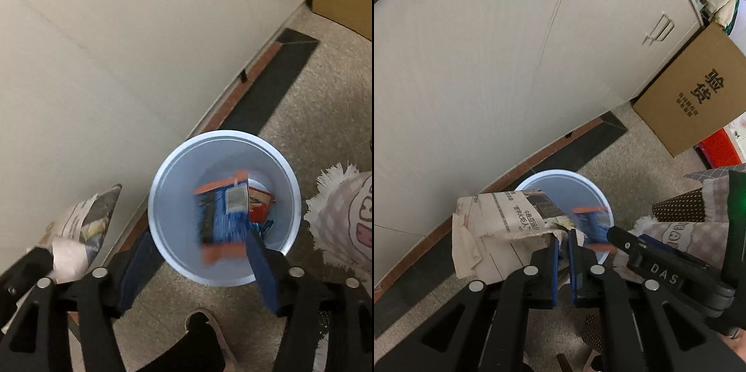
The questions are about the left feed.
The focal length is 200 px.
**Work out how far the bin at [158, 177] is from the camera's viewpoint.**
13.3 inches.

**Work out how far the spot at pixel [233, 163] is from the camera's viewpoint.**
16.1 inches.

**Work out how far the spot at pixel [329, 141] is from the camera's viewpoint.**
18.0 inches.

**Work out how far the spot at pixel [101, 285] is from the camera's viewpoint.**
2.9 inches.

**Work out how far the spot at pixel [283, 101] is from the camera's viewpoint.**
20.8 inches.

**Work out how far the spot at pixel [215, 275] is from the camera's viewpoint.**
11.9 inches.

